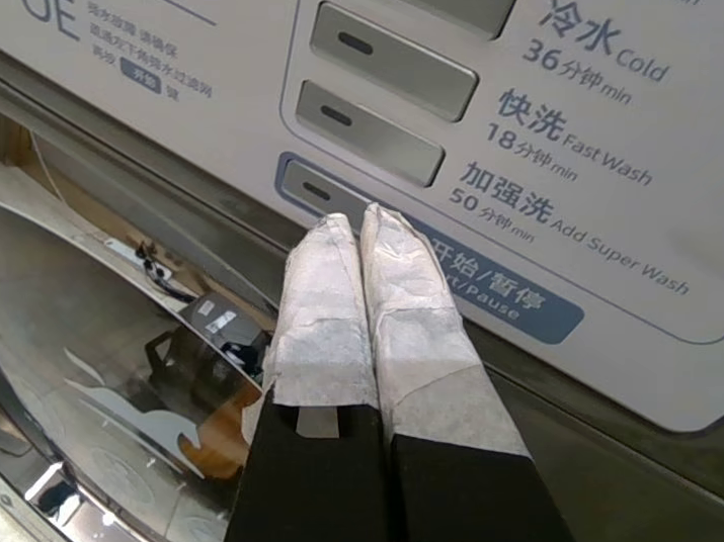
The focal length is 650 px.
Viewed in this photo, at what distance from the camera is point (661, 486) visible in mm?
141

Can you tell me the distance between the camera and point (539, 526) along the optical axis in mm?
76

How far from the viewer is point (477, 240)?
12.5 cm

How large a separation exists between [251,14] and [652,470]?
0.12 meters

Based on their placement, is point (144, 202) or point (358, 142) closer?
point (358, 142)

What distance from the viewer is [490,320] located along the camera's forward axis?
137 millimetres

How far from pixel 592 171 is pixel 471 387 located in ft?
0.14

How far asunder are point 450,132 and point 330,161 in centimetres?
2.5

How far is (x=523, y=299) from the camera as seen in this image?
129mm

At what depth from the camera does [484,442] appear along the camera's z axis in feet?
0.27

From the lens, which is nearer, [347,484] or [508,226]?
[347,484]

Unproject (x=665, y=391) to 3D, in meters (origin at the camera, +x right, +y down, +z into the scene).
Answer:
(0.054, 0.021, 0.122)

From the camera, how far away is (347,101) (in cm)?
11.5

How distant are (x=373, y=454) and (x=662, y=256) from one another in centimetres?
6.0

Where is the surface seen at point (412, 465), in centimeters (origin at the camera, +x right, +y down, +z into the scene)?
(0.6, 2.3, 8.1)

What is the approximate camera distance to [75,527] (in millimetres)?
558

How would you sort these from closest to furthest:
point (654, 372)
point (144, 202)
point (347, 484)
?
1. point (347, 484)
2. point (654, 372)
3. point (144, 202)

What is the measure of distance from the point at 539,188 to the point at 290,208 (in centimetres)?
5.4

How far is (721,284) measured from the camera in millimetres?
109

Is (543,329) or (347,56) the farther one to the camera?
(543,329)

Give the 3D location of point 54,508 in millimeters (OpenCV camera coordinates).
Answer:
(-268, 207, 555)

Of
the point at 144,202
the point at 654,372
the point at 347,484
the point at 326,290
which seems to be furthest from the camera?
the point at 144,202

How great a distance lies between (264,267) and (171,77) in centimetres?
5.0
